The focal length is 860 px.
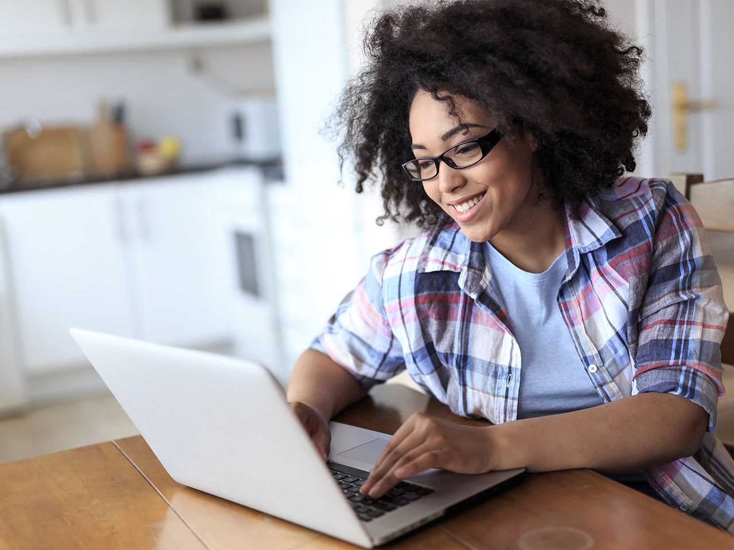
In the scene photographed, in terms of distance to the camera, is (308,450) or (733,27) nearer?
(308,450)

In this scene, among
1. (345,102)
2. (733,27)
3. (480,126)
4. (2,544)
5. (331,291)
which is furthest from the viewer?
(331,291)

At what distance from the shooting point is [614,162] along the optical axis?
1.28 m

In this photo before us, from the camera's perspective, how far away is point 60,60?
4.38 meters

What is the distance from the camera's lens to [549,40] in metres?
1.13

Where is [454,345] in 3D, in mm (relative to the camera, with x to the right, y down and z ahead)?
(131, 105, 1289)

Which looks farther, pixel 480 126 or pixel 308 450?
pixel 480 126

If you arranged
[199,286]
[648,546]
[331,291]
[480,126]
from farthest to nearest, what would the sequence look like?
[199,286], [331,291], [480,126], [648,546]

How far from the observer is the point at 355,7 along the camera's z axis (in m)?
2.71

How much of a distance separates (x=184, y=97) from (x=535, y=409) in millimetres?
3806

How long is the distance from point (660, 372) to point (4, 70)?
4030mm

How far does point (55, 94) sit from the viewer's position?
4410 mm

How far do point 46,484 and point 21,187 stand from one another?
2961mm

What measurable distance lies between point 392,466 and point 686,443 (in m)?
0.39

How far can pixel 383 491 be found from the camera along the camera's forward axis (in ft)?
2.97

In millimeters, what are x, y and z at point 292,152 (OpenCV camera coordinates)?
(-309, -507, 3553)

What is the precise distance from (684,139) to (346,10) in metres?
1.20

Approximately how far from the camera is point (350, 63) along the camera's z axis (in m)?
2.89

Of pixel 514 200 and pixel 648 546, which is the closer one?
pixel 648 546

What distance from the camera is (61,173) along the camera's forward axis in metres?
4.33

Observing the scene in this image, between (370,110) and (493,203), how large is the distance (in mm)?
325

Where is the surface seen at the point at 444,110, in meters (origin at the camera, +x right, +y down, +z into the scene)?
(0.11, -0.23, 1.19)

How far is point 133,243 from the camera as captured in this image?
396 centimetres
